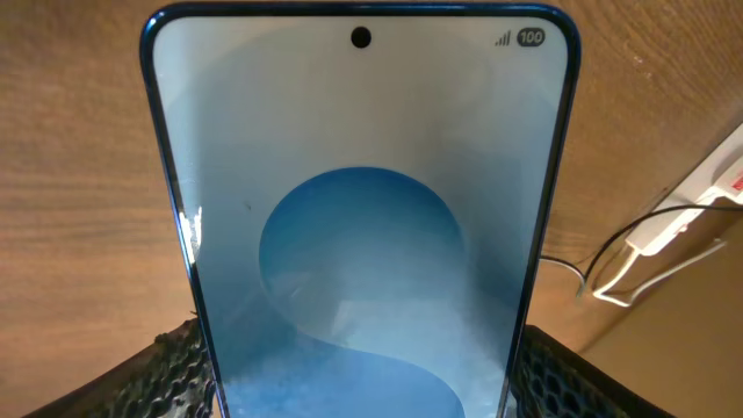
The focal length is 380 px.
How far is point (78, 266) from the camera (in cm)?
16.3
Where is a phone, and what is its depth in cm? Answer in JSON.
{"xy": [362, 117], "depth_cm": 6.6}
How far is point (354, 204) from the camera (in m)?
0.073
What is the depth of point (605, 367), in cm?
84.8
